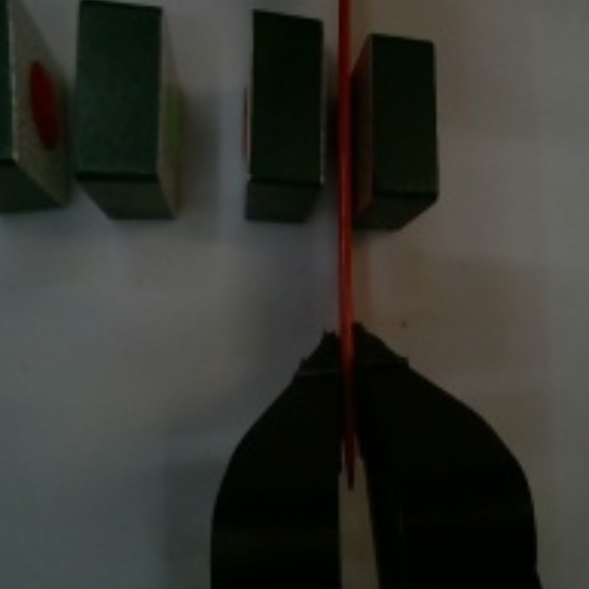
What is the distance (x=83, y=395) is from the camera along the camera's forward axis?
136 mm

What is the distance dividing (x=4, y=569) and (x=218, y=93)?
0.376ft

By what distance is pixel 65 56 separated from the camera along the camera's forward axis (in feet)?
0.469

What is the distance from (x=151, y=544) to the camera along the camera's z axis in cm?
13.3

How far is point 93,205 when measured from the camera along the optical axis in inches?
5.51

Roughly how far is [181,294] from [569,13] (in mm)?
150

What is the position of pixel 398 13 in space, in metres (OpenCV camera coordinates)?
(0.034, -0.069, 0.152)

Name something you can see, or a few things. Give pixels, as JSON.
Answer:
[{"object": "knife", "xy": [343, 175]}]

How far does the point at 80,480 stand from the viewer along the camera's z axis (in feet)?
0.438

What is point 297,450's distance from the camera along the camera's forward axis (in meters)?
0.085

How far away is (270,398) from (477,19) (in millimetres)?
116

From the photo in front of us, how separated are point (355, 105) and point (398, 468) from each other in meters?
0.082

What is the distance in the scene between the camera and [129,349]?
0.137 meters

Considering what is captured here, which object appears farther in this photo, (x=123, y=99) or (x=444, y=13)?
(x=444, y=13)

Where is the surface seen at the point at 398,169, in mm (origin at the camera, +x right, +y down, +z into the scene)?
(26, -23, 116)

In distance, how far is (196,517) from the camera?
0.441ft

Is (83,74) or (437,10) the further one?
(437,10)

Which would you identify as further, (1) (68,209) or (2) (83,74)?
(1) (68,209)
